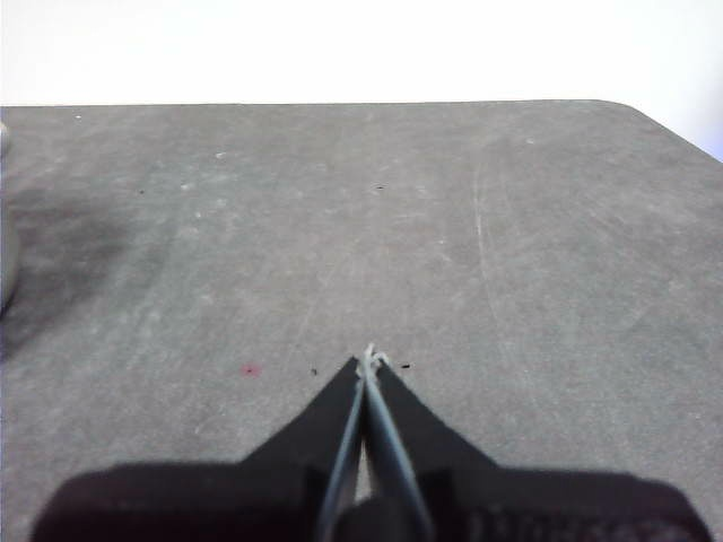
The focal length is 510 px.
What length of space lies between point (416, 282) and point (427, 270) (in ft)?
0.063

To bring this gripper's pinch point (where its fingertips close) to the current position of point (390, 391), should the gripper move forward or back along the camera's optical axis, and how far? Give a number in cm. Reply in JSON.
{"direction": "back", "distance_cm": 2.7}

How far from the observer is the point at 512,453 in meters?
0.248

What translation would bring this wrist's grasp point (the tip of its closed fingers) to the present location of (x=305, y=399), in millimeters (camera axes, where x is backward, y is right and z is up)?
(-141, -35, -44)

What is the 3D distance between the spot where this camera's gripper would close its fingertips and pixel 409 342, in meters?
0.182

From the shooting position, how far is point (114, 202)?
18.20 inches

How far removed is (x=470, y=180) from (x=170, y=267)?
296 millimetres

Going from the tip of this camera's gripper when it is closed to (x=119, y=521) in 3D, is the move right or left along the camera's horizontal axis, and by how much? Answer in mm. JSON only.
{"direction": "left", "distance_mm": 25}

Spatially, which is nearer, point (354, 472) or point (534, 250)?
point (354, 472)

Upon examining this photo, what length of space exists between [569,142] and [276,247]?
38.7cm

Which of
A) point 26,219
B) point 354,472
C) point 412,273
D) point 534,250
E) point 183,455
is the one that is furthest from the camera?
point 26,219

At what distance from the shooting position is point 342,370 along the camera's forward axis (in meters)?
0.116

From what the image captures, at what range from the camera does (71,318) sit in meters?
0.327

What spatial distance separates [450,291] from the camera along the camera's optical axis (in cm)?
35.5

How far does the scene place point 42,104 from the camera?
2.304 feet

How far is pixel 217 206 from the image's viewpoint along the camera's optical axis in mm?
461

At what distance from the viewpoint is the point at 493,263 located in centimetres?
38.6

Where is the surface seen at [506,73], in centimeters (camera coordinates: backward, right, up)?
(-71.1, 18.9, 27.2)

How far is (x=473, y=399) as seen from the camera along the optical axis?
276mm

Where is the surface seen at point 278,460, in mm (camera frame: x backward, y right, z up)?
(-78, -14, -29)

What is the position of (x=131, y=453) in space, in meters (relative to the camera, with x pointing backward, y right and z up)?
(-0.245, -0.114, -0.088)

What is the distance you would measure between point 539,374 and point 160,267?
0.893ft

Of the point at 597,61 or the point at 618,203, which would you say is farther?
the point at 597,61

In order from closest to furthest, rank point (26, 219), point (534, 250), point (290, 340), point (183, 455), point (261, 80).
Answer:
point (183, 455) → point (290, 340) → point (534, 250) → point (26, 219) → point (261, 80)

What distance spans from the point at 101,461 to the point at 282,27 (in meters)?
0.582

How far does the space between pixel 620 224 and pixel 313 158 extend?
1.025ft

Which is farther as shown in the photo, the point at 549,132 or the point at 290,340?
the point at 549,132
